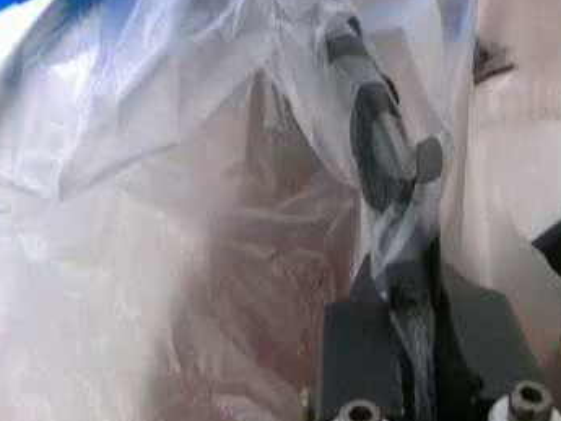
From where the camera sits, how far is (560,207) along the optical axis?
474mm

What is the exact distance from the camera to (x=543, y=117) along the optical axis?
0.346 meters

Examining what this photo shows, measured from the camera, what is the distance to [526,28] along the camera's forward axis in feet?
1.067

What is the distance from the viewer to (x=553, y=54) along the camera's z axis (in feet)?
1.065
